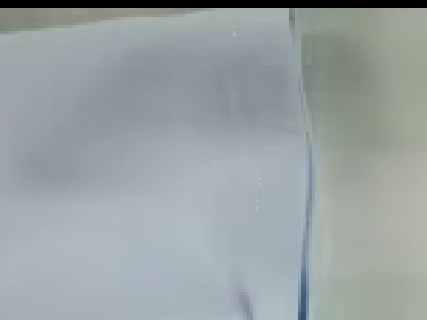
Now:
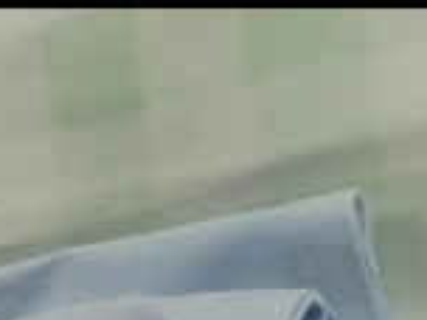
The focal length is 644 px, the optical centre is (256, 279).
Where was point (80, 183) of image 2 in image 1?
out of view
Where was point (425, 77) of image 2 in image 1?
out of view
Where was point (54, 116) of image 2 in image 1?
out of view
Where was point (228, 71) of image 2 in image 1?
out of view
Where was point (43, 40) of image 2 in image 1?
out of view
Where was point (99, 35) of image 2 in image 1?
out of view
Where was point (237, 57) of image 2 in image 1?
out of view
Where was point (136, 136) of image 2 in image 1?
out of view
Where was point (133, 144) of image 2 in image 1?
out of view
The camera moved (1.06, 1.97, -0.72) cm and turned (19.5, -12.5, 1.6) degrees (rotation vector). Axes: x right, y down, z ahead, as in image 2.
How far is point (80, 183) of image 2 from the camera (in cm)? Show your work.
Match in image 1: out of view, so can't triangulate
Depth ≈ 23.3 cm
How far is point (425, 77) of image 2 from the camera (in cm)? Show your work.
Match in image 1: out of view, so can't triangulate
Depth ≈ 19.1 cm
